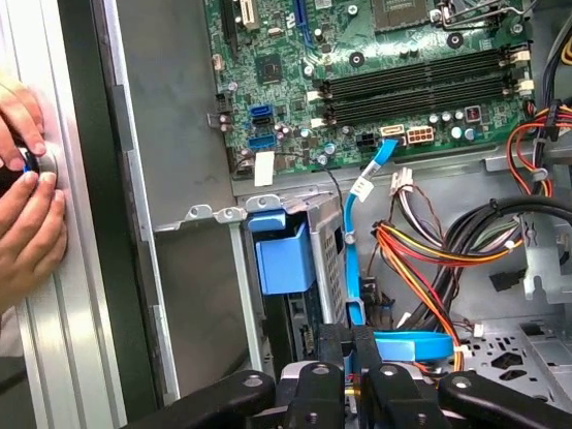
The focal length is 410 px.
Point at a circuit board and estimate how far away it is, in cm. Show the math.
Location: (337, 20)
Edge pixels: (212, 55), (524, 30)
Apparent size = √((524 - 212)² + (55 - 30)²) = 313 px
Real size ≈ 24.3 cm
Distance = focal length · real size / apparent size = 410 · 24.3 / 313 = 31.8 cm
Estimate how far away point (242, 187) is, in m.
0.354
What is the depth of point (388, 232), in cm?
28.6
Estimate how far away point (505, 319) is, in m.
0.326
